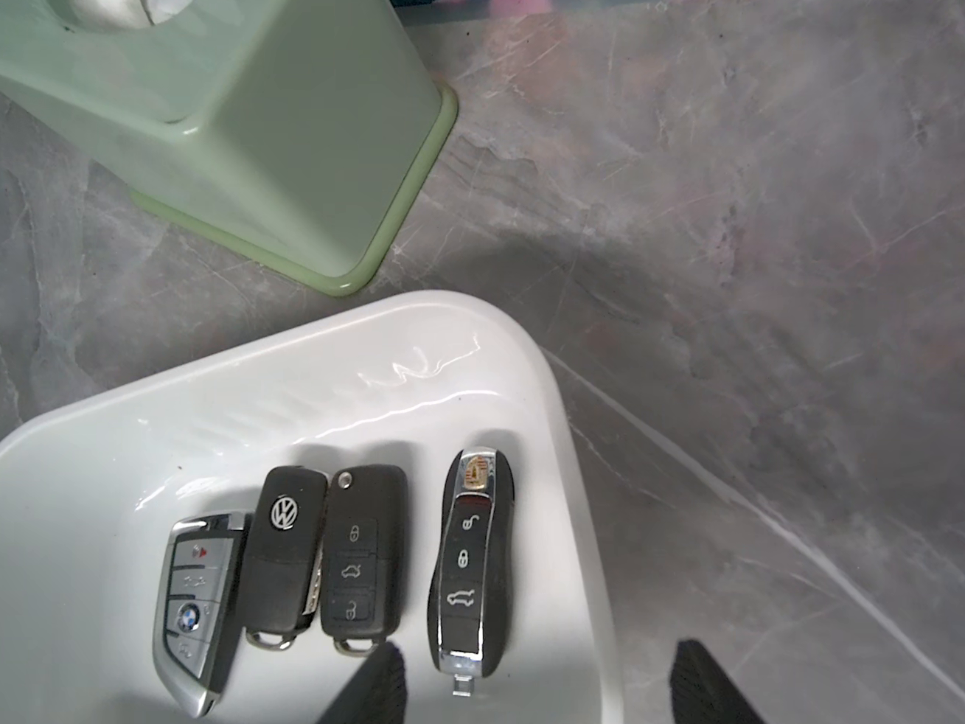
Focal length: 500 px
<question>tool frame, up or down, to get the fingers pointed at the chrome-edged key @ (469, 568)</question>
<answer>Shift down.</answer>
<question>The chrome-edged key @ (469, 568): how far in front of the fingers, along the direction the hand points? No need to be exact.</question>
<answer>That'd be 8 centimeters.</answer>
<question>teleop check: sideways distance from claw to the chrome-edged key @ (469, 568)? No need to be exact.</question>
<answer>It's 2 centimeters left.</answer>
